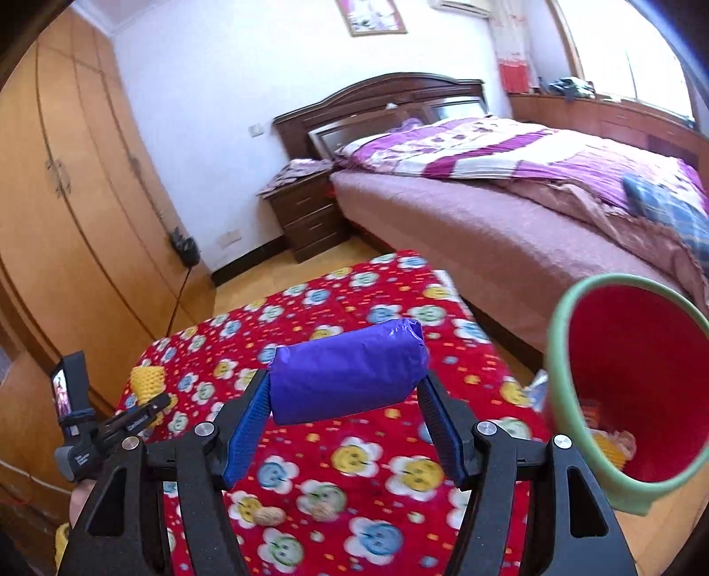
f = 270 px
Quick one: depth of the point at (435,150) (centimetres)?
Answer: 127.7 centimetres.
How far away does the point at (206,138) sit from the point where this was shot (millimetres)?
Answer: 1460 millimetres.
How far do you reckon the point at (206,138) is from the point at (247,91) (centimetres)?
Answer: 44.4 centimetres.
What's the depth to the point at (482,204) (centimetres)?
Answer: 71.7 centimetres.
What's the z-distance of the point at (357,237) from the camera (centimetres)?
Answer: 183.2 centimetres.
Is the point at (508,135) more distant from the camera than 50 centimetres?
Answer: Yes.
